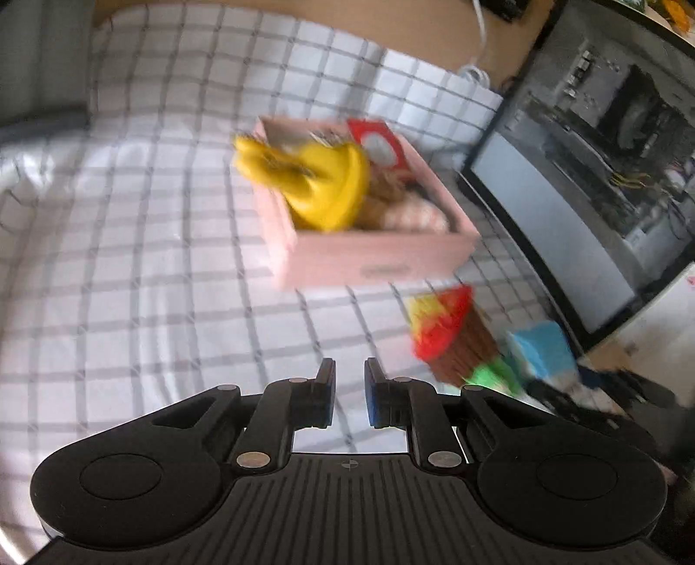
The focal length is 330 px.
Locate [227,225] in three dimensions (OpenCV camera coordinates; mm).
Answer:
(-122, -58, 299)

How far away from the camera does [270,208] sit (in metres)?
0.275

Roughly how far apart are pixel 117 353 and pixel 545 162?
1.731ft

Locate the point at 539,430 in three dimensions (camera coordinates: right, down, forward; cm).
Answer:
(4.5, 3.6, 6.4)

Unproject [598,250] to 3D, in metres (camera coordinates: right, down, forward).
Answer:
(0.304, -0.042, 0.315)

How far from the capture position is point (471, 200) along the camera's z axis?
0.505m

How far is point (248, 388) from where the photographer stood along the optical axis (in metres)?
0.214

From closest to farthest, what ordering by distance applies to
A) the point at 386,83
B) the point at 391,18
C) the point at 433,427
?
the point at 433,427 < the point at 391,18 < the point at 386,83

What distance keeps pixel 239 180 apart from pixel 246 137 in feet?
0.407

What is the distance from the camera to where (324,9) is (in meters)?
0.298

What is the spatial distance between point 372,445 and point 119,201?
336mm

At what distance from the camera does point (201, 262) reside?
26.3 cm

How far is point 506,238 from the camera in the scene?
47.6 cm

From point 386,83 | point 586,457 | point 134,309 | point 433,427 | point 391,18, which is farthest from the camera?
point 386,83

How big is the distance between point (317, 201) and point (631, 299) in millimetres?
365

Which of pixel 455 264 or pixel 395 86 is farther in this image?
pixel 395 86

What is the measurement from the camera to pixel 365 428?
22.5 centimetres

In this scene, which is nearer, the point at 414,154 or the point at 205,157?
the point at 205,157

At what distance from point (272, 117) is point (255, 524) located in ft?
1.224

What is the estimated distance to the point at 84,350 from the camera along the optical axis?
0.176m

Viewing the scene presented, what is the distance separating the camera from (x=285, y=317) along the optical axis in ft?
0.856

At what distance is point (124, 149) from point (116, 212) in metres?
0.077

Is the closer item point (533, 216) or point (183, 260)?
point (183, 260)
